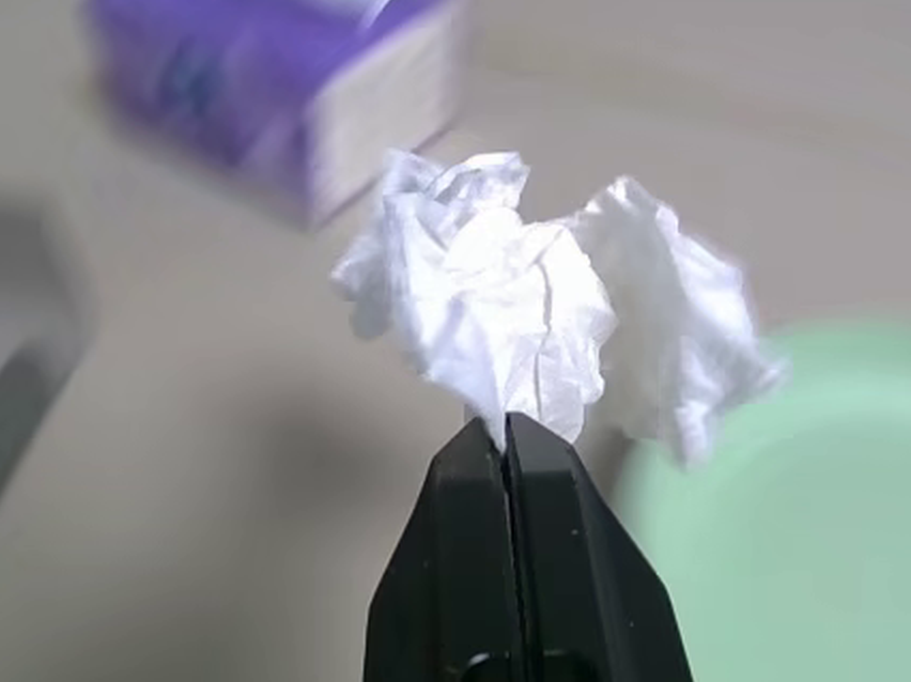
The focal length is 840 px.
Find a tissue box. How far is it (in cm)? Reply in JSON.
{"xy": [287, 93], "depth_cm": 30.5}
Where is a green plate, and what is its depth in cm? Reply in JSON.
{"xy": [894, 563], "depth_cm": 22.9}
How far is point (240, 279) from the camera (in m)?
0.30
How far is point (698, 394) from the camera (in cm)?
14.5
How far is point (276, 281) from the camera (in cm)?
30.5
